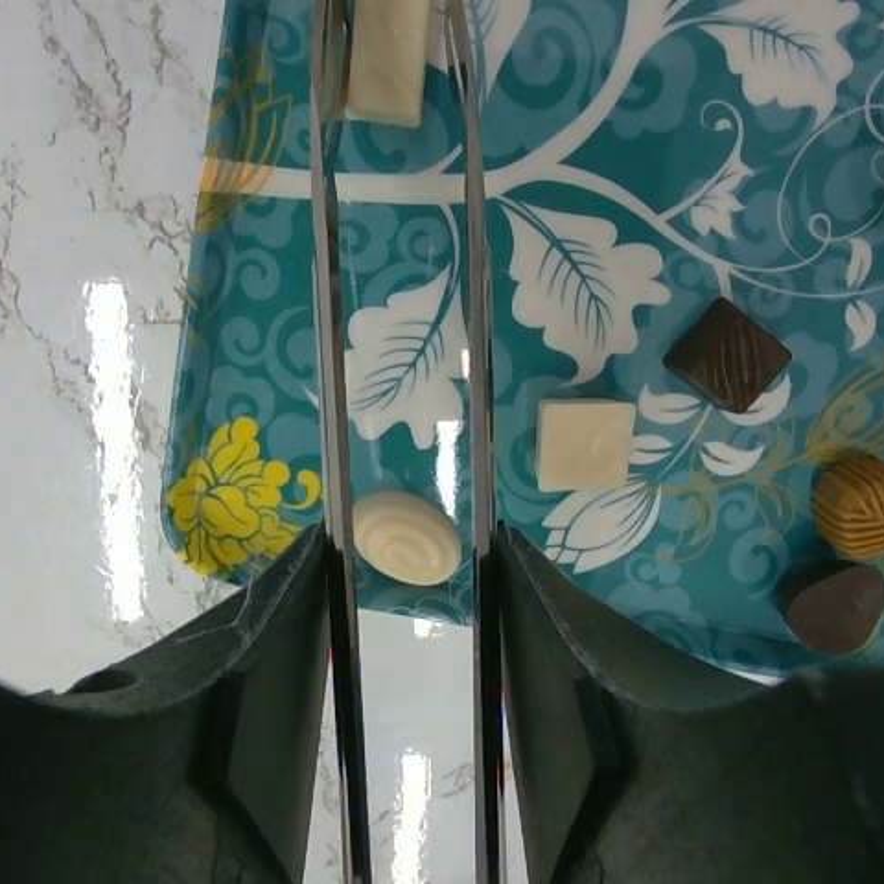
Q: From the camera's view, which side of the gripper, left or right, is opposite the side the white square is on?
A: left
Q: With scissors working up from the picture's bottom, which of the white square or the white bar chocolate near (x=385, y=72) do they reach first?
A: the white square
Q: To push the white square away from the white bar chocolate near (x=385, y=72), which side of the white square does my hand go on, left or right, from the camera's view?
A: left
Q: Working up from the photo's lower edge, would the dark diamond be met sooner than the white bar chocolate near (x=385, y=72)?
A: yes
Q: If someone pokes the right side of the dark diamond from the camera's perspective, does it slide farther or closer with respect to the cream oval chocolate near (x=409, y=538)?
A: closer
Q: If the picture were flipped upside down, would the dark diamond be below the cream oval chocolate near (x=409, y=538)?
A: yes
